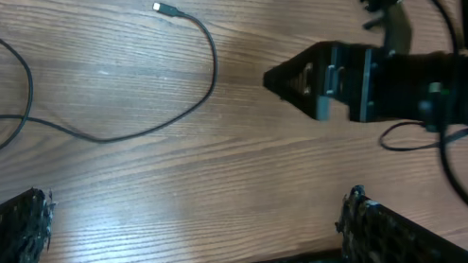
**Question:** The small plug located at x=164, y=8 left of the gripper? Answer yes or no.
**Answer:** yes

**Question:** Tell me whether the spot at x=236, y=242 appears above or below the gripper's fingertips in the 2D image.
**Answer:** below

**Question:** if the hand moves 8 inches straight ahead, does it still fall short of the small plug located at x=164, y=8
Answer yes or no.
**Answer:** yes

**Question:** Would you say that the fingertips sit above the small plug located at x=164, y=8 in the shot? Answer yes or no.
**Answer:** no

